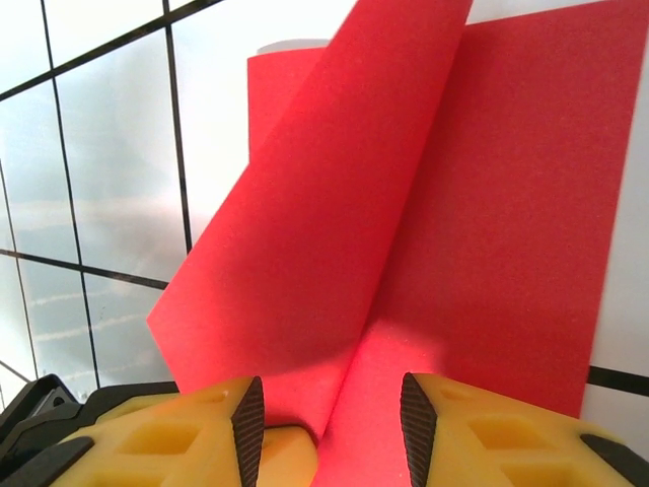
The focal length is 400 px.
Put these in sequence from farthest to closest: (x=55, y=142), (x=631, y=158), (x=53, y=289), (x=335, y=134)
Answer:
(x=53, y=289) → (x=55, y=142) → (x=335, y=134) → (x=631, y=158)

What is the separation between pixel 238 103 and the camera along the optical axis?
12.7 cm

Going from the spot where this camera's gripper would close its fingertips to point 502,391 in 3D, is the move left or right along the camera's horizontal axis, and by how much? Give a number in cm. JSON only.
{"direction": "right", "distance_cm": 3.9}

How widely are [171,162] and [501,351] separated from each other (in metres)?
0.129

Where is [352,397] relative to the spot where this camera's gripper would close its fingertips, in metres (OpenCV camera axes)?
(0.006, 0.010, 0.025)

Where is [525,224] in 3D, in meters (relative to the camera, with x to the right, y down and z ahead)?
(0.042, -0.005, 0.084)

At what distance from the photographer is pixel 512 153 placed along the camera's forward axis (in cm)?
8.3

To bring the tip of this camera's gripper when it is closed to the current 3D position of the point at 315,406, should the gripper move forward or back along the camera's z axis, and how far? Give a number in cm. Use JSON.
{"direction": "forward", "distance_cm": 2.6}

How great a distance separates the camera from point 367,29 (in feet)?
0.294

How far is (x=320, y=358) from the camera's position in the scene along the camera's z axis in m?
0.115

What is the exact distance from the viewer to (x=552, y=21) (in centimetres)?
7.5

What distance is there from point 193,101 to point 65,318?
0.177 meters

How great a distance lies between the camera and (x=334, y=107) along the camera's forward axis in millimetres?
96

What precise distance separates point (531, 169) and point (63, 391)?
179 millimetres

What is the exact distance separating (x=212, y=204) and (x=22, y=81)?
169 mm

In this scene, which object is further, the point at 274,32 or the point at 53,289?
the point at 53,289

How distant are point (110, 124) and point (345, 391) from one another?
15.0 centimetres

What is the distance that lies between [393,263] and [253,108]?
6.5 cm

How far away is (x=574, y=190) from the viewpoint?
7.8 centimetres

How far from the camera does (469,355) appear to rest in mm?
96

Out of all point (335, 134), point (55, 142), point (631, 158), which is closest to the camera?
point (631, 158)

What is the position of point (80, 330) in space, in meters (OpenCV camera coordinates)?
(-0.141, 0.048, 0.229)

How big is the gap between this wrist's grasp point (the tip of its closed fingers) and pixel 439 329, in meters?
0.031

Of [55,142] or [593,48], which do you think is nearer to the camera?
[593,48]

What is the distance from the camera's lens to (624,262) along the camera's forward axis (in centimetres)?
7.5

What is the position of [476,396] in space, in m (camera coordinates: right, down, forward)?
(0.029, 0.028, 0.076)
